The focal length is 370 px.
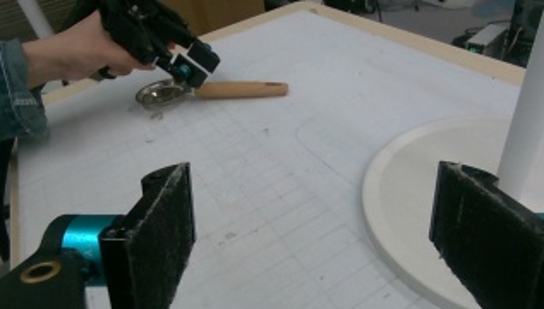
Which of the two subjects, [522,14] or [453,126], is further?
[522,14]

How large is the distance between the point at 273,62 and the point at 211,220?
0.987 feet

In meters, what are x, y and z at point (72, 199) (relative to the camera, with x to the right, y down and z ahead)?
(-0.198, 0.045, 0.369)

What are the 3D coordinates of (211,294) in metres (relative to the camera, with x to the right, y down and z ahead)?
(-0.042, 0.099, 0.259)

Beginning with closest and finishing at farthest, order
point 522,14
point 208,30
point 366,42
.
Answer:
1. point 366,42
2. point 522,14
3. point 208,30

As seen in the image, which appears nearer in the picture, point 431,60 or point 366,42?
point 431,60

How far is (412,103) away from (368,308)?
0.805ft

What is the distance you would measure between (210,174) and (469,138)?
9.42 inches

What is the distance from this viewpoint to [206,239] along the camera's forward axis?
0.30 meters

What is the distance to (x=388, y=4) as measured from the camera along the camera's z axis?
2.50 meters

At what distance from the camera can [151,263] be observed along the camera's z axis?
77mm

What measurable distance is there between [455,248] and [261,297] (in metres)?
0.18

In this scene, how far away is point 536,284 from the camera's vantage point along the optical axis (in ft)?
0.22

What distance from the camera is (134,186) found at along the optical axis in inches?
14.59

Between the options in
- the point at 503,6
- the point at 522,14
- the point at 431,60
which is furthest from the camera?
the point at 503,6

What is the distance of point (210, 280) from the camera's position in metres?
0.27

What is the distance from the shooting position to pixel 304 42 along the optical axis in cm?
58.1

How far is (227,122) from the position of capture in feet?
1.42

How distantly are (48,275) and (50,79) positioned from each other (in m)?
0.44

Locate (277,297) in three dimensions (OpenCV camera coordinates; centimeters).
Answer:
(0.3, 9.7, 24.8)

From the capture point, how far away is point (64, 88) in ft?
1.97

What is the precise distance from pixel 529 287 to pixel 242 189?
0.922 feet

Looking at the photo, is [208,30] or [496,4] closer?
[208,30]
